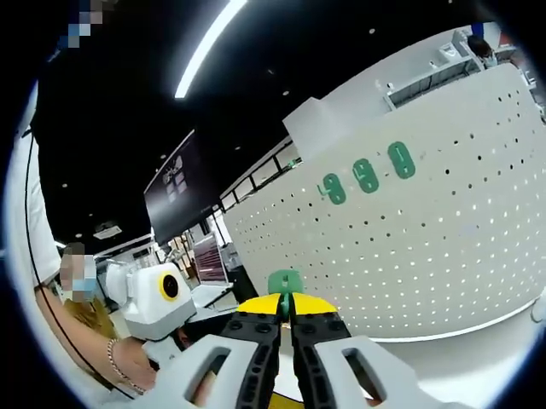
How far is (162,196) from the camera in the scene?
2.505ft

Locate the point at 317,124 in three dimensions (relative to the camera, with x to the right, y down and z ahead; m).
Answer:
(0.540, -1.340, 2.598)

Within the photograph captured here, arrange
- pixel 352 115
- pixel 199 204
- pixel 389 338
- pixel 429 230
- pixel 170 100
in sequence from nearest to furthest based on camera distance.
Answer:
pixel 429 230 < pixel 389 338 < pixel 199 204 < pixel 170 100 < pixel 352 115

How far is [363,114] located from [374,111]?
18.5 cm

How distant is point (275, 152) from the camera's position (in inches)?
154.94

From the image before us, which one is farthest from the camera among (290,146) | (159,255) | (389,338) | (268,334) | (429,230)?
(159,255)

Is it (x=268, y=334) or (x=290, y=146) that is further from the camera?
(x=290, y=146)

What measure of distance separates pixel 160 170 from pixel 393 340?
1.079 m

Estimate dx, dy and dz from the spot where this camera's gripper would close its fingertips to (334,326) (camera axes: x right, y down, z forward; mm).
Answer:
(11, -3, -62)

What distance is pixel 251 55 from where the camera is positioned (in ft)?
5.199

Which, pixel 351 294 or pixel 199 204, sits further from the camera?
pixel 199 204

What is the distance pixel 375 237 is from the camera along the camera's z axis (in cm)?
22.5

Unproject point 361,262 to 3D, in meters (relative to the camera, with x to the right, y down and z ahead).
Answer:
(0.119, 0.082, 0.250)

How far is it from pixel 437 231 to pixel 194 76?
1.959 meters

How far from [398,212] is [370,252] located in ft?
0.242

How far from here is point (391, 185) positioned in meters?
0.194

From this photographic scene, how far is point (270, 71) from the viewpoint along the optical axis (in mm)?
1939

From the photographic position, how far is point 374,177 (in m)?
0.205

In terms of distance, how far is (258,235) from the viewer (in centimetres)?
39.8

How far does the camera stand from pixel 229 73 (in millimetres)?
1746

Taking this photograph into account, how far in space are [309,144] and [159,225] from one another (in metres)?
2.496

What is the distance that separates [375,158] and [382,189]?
0.133ft

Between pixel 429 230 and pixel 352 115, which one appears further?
pixel 352 115

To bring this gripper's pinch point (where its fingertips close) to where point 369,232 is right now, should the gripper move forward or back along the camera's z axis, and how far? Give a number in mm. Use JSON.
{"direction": "forward", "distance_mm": 102}

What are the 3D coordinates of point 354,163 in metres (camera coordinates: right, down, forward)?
(0.093, -0.061, 0.219)

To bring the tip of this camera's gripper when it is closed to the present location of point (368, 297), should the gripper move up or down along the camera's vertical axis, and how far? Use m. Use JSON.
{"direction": "down", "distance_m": 0.093}

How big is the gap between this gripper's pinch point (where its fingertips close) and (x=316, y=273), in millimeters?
205
